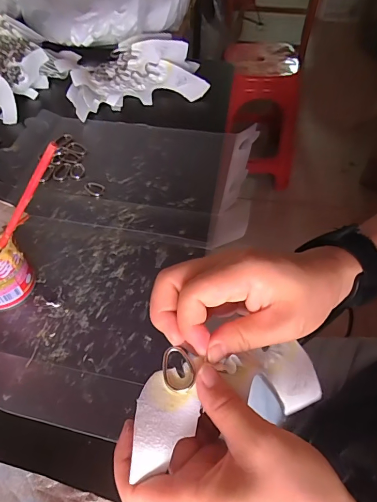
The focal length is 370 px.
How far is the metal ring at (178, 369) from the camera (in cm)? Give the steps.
Edges: (178, 346), (178, 392)
Actual size ≈ 2.8 cm
Size in pixels = 392 − 346 = 46 px
Distance = focal length × actual size ÷ size in pixels = 370 × 2.8 ÷ 46 = 22.5 cm
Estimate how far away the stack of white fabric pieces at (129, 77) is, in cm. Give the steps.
Edges: (67, 91), (198, 67)
Actual size ≈ 21.7 cm
Size in pixels = √((198 − 67)² + (91 − 67)²) = 133 px
Distance = focal length × actual size ÷ size in pixels = 370 × 21.7 ÷ 133 = 60.4 cm
